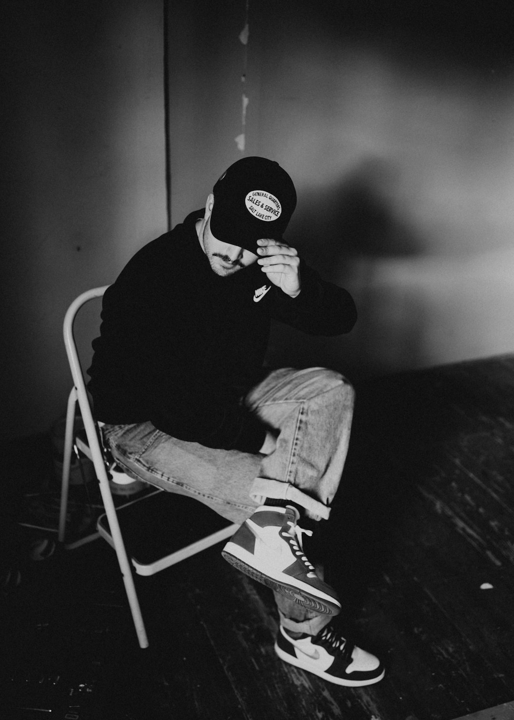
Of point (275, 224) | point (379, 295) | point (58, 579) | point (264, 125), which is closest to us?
point (275, 224)

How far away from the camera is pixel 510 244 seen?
3.09 meters

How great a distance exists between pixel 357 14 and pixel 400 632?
7.26 ft

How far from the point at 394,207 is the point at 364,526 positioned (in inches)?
57.0

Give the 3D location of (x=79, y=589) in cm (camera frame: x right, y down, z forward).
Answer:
(-55, 71, 186)

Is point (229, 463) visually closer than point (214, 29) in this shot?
Yes

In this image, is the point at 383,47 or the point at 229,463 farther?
the point at 383,47

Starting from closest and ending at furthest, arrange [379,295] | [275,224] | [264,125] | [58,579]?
[275,224], [58,579], [264,125], [379,295]

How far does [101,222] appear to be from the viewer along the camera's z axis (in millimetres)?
2221

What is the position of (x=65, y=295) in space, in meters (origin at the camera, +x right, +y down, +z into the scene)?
(-0.74, -0.25, 2.29)

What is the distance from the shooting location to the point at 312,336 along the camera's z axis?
2.87 meters

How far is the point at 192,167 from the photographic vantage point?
7.54 feet

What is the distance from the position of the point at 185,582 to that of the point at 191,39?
1.84m

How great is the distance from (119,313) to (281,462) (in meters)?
0.55

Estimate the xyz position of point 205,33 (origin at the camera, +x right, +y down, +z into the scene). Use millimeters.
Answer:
(-180, -1150, 2107)

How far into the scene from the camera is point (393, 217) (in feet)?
9.08

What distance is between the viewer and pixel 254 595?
1.88 m

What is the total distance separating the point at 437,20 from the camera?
2445 mm

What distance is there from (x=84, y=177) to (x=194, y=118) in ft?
1.54

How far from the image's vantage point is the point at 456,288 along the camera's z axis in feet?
10.1

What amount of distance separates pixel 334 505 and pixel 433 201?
1.51m

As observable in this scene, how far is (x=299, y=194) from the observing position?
254 centimetres

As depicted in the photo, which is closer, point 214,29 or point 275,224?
point 275,224
